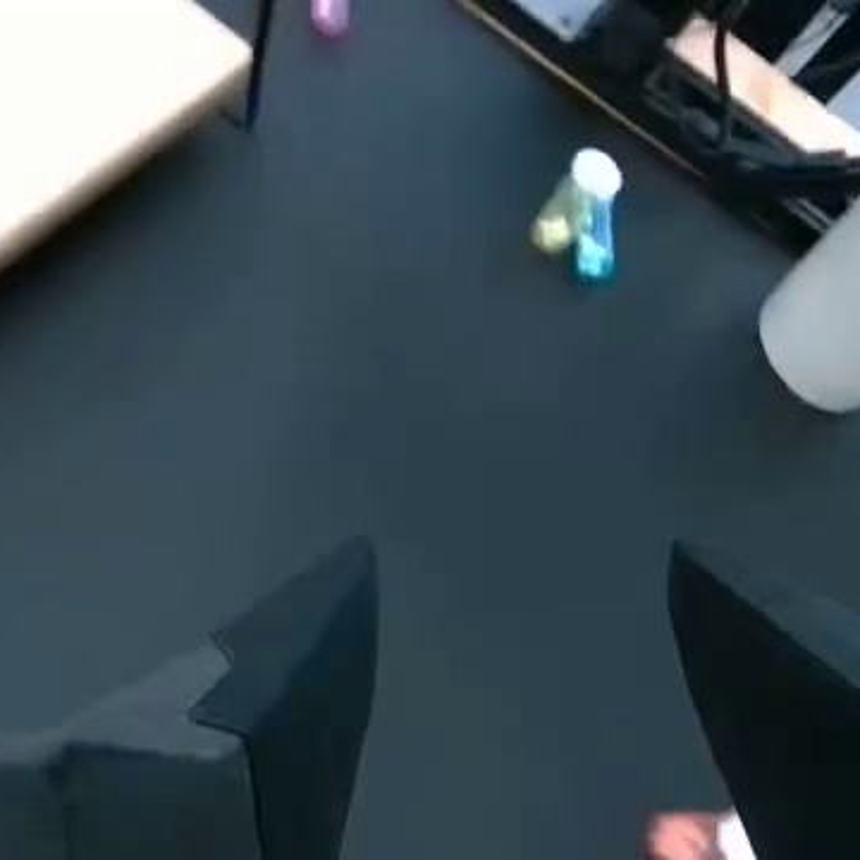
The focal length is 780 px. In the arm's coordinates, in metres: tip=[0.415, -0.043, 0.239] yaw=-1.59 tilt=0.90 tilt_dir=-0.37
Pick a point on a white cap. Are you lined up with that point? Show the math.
White cap: at (596, 170)
Spot straight below the gripper: (238, 742)
Offset right in the image: about 0.145 m
Offset up in the image: about 0.293 m
Image right, in the arm's axes = (cos(yaw), sin(yaw)) = (cos(-1.59), sin(-1.59)) = (-0.019, -1.000)
Image up, in the arm's axes = (-sin(yaw), cos(yaw)) = (1.000, -0.019)
Move = offset right * image right + offset up * image up = 0.145 * (-0.019, -1.000) + 0.293 * (1.000, -0.019) = (0.290, -0.151) m
Target = tip + move = (0.415, -0.043) + (0.290, -0.151) = (0.705, -0.194) m
Distance to move = sqrt(0.290^2 + (-0.151)^2) = 0.327 m
Lined up (within 0.02 m)? 0.327 >= 0.02, so no
